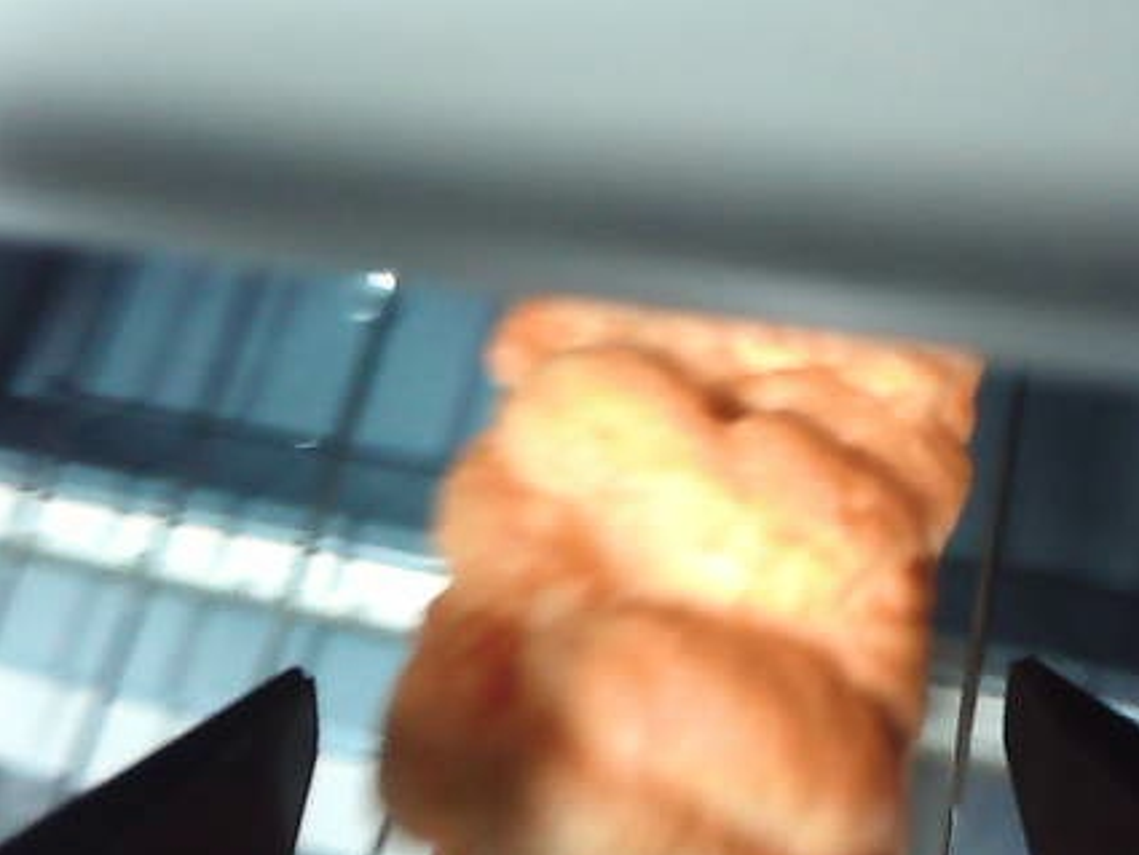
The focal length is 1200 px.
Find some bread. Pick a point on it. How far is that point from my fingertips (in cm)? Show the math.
Where the fingertips would meet: pixel (668, 704), depth: about 12.3 cm
Bread: pixel (679, 690), depth: about 10.4 cm
Forward = object depth - fingertip depth = 10.4 - 12.3 = -1.9 cm
Right of the fingertips: about 0.1 cm
Down from the fingertips: about -0.6 cm
Straight-line distance = sqrt(forward^2 + right^2 + down^2) = sqrt((-1.9)^2 + 0.1^2 + (-0.6)^2) = 2.0 cm
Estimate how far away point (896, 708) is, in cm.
10.8
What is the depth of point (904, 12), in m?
0.081
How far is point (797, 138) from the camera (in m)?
0.092
